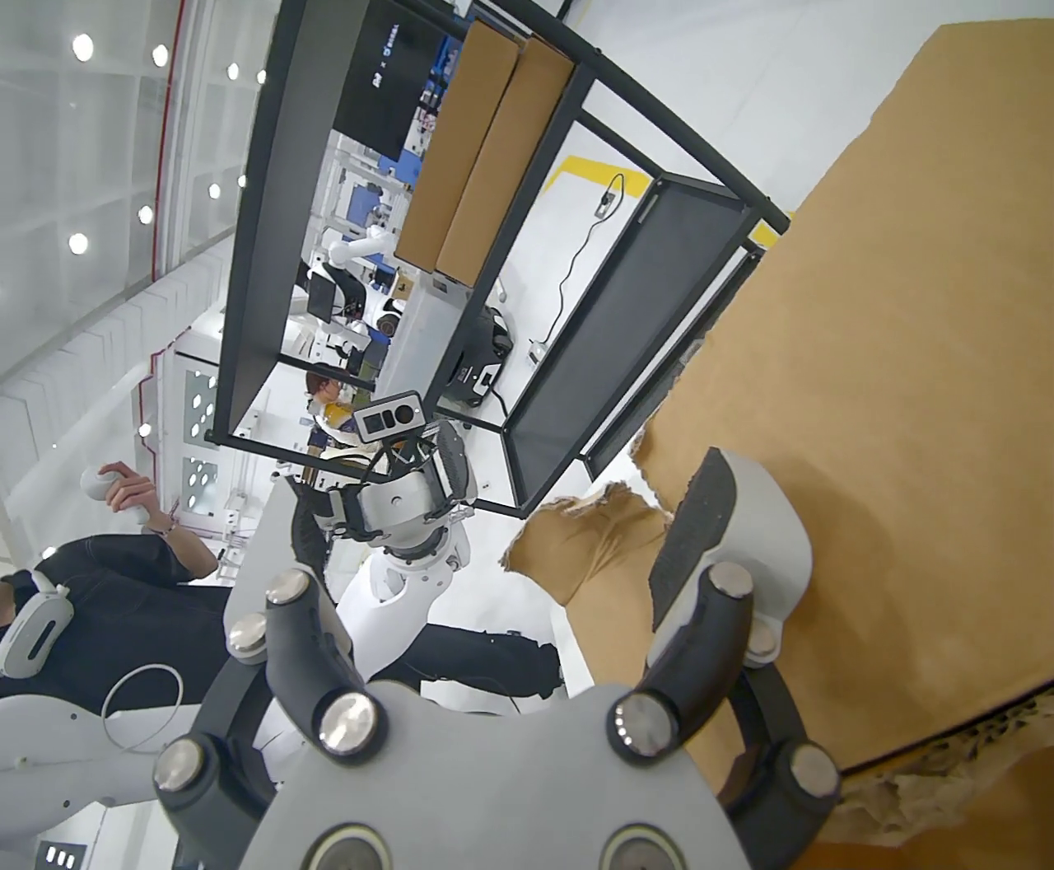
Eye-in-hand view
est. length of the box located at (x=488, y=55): 324 millimeters
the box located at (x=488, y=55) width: 68 millimeters
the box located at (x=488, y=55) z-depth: 479 millimeters
